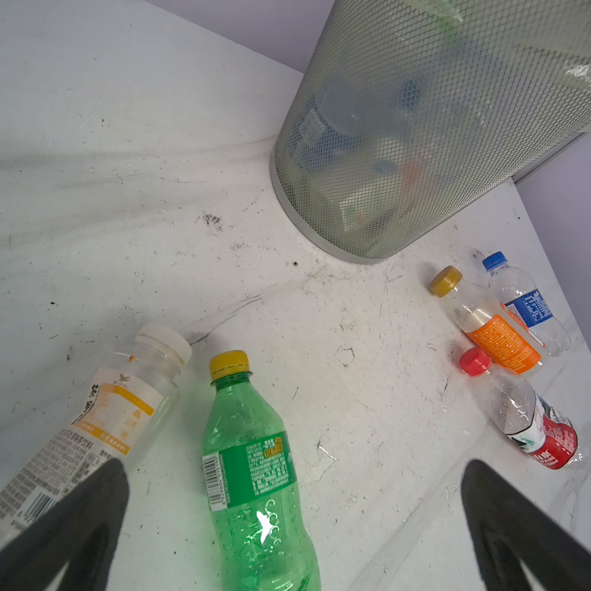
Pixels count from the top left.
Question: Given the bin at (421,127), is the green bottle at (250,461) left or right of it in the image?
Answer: Left.

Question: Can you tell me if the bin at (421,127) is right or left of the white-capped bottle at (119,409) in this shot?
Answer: Right.

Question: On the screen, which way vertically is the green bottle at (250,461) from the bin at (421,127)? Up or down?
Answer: Down.

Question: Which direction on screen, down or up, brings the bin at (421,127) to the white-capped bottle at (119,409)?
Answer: Down.

